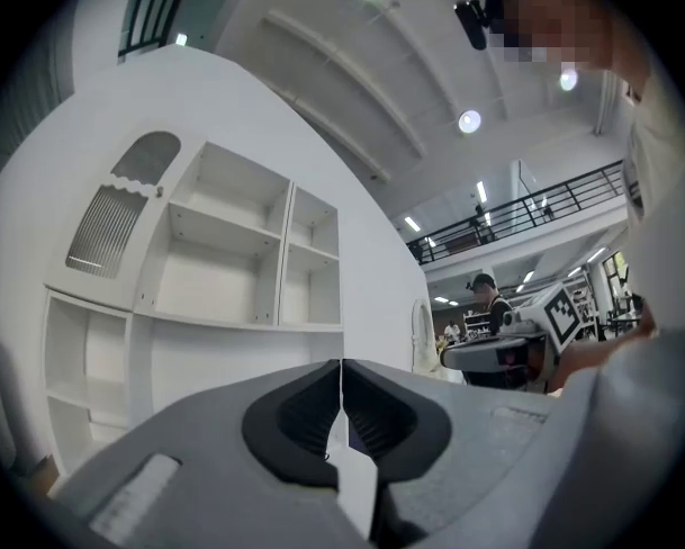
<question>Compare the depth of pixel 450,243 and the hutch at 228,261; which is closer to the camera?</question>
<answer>the hutch at 228,261</answer>
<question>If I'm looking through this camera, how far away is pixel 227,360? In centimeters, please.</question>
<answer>56.1 cm</answer>
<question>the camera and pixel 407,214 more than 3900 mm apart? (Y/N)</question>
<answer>Y</answer>
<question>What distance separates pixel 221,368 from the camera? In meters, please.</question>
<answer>0.533 m</answer>
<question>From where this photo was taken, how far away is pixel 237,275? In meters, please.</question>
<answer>0.681 m</answer>
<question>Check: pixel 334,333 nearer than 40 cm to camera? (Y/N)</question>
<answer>N</answer>
